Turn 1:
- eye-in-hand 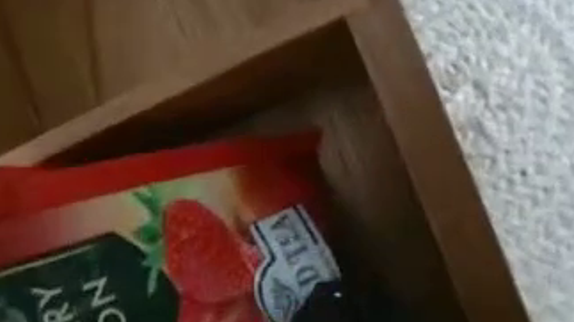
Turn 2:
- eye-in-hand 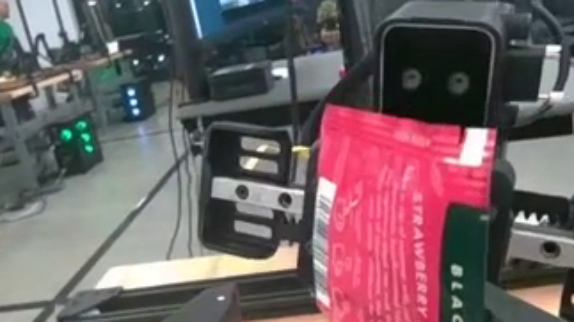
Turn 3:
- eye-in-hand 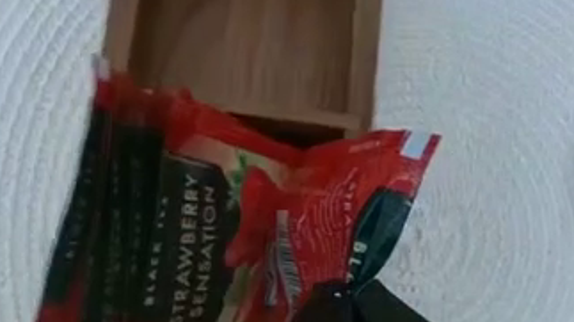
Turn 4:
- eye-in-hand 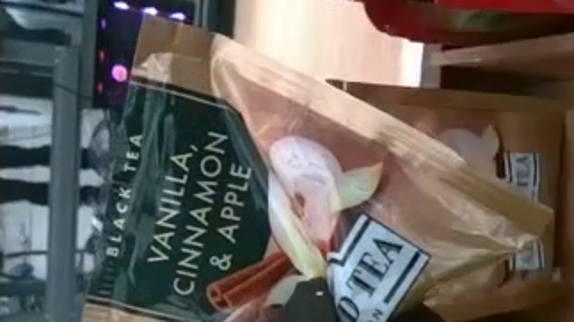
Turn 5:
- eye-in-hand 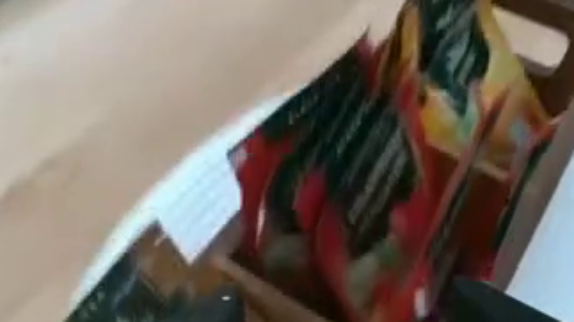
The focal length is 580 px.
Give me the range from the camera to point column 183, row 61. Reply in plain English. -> Approximately 0.290 m.
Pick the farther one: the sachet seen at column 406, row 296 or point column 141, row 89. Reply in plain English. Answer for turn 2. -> It would be point column 141, row 89.
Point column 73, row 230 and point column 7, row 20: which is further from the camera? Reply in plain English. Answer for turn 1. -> Point column 7, row 20 is further.
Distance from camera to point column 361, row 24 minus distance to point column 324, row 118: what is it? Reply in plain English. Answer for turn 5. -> About 0.162 m.
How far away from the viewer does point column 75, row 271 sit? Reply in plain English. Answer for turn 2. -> About 3.074 m from the camera.
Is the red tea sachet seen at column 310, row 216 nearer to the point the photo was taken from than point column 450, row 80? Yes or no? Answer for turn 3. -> Yes
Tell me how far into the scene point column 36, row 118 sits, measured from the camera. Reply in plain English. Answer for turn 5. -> 0.264 m from the camera.
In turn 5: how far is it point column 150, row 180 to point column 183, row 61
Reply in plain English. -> Straight line: 0.075 m.
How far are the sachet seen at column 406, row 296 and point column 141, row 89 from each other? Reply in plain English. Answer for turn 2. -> Close to 5.850 m.
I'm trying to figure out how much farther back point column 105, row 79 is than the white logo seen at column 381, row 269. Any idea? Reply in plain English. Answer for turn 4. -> Point column 105, row 79 sits 2.222 m further back.
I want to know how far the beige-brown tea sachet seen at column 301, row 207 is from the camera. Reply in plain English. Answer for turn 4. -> It's roughly 0.093 m from the lens.
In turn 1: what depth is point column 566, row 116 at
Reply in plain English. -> I'd estimate 0.143 m.
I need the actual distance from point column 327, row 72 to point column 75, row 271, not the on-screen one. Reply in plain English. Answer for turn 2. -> Looks like 2.344 m.
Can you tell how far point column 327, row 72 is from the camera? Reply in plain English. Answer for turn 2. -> That's 1.238 m.
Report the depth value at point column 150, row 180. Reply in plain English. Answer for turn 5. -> The depth is 0.243 m.
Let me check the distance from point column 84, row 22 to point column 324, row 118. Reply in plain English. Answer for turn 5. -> It comes to 0.207 m.
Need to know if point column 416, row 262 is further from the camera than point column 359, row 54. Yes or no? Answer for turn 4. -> No
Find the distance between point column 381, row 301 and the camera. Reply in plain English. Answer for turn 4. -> Looks like 0.083 m.
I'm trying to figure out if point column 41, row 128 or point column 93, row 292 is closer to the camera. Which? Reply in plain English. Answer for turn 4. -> That would be point column 93, row 292.
